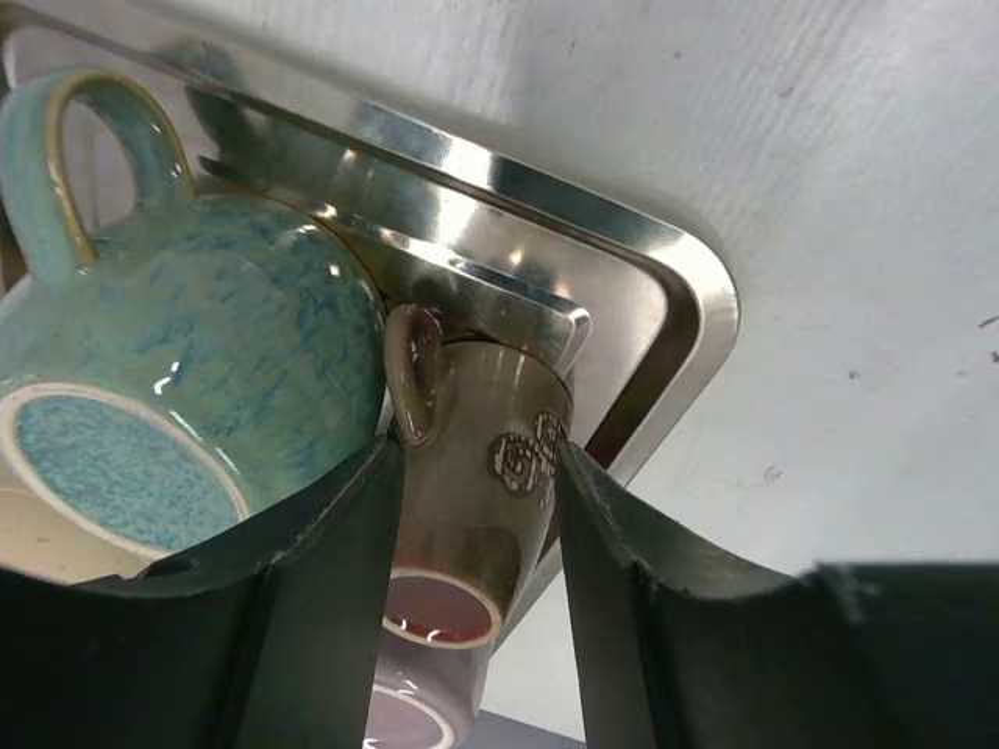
Of the teal mug near (192, 373) and the small brown mug near (484, 414), the object located farther from the end-effector's fingertips is the teal mug.
Toward the metal tray near (533, 261), the small brown mug near (484, 414) must move in the image in this vertical direction: up.
The correct sideways move for the gripper to avoid the metal tray near (533, 261) is to the left.
